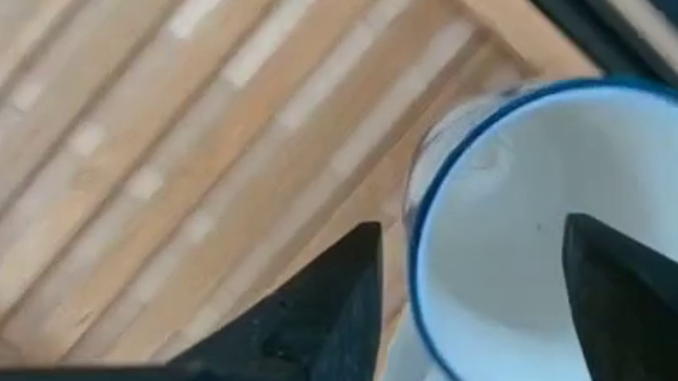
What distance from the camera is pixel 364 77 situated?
0.218 metres

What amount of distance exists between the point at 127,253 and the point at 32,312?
45 millimetres

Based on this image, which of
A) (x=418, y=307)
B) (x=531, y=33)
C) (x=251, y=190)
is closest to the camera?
(x=418, y=307)

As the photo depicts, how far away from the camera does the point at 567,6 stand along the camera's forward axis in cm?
19.6

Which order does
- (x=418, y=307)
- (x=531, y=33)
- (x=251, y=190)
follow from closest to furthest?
(x=418, y=307)
(x=531, y=33)
(x=251, y=190)

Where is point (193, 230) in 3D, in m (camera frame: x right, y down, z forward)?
(-0.056, 0.015, 0.233)

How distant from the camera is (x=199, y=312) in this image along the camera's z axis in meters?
0.240

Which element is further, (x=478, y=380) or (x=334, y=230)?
(x=334, y=230)

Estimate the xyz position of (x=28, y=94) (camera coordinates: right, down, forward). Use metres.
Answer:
(-0.115, -0.036, 0.225)

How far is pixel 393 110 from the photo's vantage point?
22.0 cm

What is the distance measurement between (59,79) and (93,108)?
16 mm

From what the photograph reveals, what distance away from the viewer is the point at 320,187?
0.747 ft

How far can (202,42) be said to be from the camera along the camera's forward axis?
0.218 metres

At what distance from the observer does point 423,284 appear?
0.120 m

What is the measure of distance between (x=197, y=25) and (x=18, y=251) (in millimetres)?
112

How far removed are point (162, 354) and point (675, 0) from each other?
0.264 meters

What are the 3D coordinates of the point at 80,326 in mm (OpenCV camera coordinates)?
(-101, 53, 242)

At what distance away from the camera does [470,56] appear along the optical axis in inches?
8.41

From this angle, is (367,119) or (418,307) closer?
(418,307)

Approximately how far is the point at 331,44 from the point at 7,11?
118mm

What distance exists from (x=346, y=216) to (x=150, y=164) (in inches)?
3.09

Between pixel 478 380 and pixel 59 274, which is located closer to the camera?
pixel 478 380

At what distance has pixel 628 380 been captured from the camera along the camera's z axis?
0.075m
